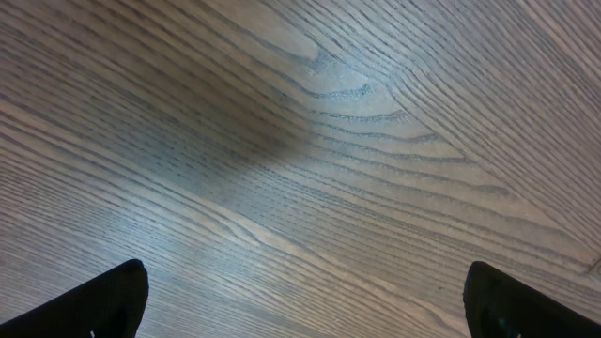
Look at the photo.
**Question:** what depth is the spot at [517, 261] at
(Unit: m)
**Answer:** 0.274 metres

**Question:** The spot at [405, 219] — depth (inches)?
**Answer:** 9.4 inches

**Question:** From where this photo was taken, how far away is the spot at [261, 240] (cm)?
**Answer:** 22.9 centimetres

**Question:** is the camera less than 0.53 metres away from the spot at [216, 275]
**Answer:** yes

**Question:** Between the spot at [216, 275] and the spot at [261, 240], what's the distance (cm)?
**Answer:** 4.7 centimetres

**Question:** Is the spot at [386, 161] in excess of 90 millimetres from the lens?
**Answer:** yes

